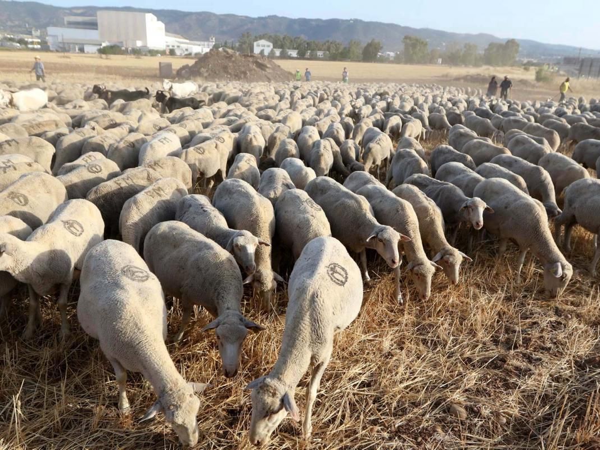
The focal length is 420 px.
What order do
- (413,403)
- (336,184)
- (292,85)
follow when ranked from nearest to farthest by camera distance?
(413,403) < (336,184) < (292,85)

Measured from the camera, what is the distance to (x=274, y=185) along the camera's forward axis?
7227 millimetres

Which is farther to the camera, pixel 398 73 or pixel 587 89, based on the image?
pixel 398 73

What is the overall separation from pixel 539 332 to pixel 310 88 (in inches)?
973

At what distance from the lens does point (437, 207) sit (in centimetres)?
665

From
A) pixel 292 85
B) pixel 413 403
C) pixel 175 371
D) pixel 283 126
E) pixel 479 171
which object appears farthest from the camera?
pixel 292 85

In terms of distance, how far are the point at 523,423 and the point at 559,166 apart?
7128mm

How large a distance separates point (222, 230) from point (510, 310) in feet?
13.4

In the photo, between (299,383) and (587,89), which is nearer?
(299,383)

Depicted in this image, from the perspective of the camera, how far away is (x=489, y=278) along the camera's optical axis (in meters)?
6.38

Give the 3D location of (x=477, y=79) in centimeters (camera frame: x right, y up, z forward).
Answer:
(2262, 1864, 5263)

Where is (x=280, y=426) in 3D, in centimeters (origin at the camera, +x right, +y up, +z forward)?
(-18, -186, 385)

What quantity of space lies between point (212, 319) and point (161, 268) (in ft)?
3.00

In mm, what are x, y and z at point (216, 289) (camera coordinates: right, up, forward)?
(-898, -695, 4523)

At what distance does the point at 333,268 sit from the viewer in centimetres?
434

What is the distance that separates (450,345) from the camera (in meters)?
5.02

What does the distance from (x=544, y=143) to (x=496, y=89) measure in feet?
85.4

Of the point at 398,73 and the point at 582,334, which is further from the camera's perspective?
the point at 398,73

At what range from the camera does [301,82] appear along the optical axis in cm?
3547

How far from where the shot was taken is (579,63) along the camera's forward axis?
2737 inches

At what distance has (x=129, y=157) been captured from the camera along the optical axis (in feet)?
29.4

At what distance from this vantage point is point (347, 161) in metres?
10.7

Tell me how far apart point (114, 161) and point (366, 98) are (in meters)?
18.6
